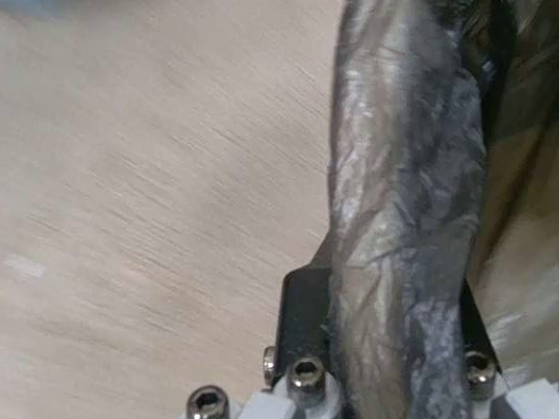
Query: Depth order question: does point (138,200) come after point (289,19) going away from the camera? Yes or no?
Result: no
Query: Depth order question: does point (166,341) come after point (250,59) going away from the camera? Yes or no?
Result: no
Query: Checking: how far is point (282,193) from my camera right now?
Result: From where the picture was taken, point (282,193) is about 42.2 centimeters away.
